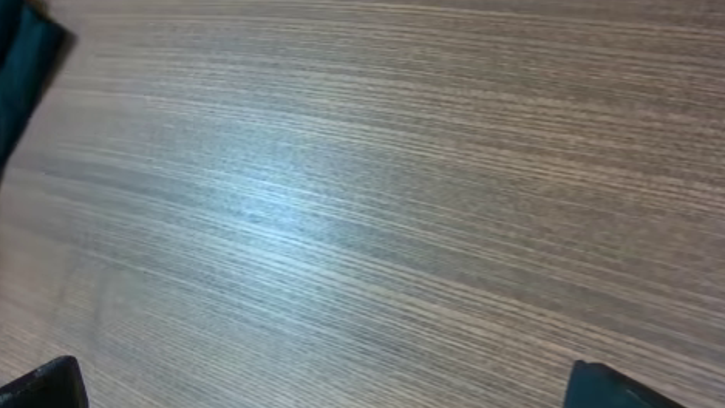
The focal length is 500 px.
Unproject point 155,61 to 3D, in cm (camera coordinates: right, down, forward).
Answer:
(-14.0, -9.7, 33.1)

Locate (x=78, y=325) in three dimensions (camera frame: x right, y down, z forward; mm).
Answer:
(-182, 78, 311)

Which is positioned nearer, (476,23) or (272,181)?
(476,23)

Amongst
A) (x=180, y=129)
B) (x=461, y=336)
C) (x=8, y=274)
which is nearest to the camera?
(x=461, y=336)

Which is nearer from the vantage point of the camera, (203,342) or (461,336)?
(461,336)

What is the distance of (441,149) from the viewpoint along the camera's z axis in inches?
9.69

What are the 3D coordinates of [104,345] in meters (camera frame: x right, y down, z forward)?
(-0.159, 0.087, 0.300)

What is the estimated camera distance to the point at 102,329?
30.3 centimetres

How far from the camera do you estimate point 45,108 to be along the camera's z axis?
366 millimetres

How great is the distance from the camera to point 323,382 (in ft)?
0.804

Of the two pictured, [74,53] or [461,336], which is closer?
[461,336]

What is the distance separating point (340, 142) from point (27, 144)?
26.3 centimetres

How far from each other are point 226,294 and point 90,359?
108mm

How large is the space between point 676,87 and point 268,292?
21.2 centimetres

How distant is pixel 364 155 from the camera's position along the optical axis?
0.856 feet

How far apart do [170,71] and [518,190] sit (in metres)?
0.233

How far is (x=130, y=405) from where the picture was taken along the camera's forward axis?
0.932 feet

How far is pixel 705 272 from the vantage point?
0.198 metres

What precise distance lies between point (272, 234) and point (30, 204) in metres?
0.210

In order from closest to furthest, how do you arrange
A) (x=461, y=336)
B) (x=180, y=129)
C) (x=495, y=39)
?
(x=461, y=336) < (x=495, y=39) < (x=180, y=129)

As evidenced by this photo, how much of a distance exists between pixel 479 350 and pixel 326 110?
145 mm

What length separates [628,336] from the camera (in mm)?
203

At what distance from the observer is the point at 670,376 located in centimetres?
19.6
